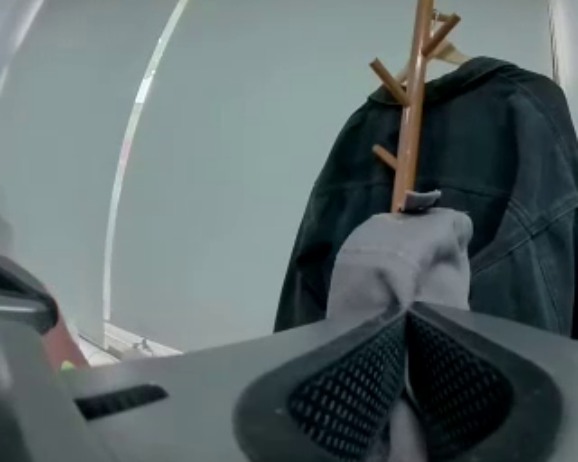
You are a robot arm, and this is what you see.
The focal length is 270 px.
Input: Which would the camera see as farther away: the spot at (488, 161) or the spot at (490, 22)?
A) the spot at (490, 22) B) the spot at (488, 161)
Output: A) the spot at (490, 22)
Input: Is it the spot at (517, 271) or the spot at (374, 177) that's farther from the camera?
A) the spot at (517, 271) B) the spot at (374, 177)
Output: B) the spot at (374, 177)
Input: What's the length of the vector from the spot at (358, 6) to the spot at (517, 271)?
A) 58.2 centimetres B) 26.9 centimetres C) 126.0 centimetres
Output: C) 126.0 centimetres
